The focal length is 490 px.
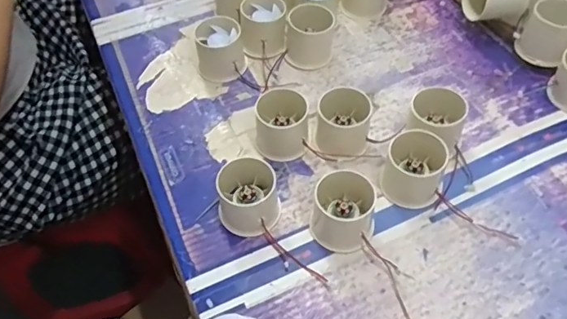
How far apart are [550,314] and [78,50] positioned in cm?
67.0

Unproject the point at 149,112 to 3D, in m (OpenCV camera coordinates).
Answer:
(-0.144, -0.050, 0.526)

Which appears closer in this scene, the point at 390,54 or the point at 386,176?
the point at 386,176

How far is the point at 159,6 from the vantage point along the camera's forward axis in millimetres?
630

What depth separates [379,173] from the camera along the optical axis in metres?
0.47

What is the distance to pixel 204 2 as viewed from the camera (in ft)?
2.07

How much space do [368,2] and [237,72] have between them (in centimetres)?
19.5

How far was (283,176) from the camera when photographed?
1.567ft

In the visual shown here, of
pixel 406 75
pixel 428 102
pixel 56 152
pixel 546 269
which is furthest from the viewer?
pixel 56 152

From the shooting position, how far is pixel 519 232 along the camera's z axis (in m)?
0.43

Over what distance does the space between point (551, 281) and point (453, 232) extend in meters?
0.09

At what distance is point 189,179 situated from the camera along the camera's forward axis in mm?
476

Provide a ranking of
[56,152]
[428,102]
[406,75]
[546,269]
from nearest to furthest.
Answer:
[546,269] < [428,102] < [406,75] < [56,152]

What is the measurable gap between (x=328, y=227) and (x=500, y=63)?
0.29 meters

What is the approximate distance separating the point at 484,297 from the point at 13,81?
0.61 metres

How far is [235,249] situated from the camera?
43.3 centimetres

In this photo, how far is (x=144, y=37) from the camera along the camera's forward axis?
59.8cm

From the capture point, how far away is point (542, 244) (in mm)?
423

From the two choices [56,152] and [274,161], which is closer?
[274,161]

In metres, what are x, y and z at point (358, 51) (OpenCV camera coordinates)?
(0.088, -0.127, 0.578)

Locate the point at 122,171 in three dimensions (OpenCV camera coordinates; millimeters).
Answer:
(-230, 18, 698)

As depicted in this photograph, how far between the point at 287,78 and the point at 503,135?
23.3 centimetres
